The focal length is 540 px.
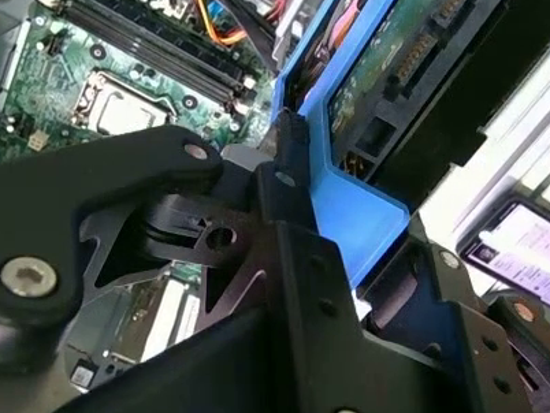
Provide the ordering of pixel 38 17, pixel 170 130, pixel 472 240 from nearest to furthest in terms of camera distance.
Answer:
pixel 170 130
pixel 38 17
pixel 472 240

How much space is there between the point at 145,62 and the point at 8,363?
35.7cm

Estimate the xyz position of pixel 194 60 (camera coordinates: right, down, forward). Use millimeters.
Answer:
(-58, -106, 394)

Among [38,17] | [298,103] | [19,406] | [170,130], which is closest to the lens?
[19,406]

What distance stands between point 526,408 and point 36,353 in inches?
2.79

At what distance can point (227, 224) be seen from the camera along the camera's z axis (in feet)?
0.357

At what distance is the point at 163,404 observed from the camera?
0.064 metres

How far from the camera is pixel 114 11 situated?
37.7cm

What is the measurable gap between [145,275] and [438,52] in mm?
78

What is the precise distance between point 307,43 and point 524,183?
305 mm

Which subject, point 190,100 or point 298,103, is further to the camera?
point 190,100

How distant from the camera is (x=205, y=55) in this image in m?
0.388

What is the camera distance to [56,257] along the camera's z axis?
0.073 metres

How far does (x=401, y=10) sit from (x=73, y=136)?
1.191 feet

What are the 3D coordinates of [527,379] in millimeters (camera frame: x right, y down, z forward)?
(50, 35, 105)

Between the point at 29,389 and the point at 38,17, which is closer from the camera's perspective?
the point at 29,389

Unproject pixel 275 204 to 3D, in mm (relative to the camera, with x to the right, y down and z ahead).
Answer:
(0, 0, 106)

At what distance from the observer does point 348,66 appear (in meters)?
0.152

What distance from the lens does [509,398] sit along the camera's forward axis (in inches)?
3.22

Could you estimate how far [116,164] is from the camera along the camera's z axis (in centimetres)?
9.5

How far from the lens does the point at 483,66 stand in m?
0.114

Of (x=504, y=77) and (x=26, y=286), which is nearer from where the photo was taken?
(x=26, y=286)

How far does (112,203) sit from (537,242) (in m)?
0.462
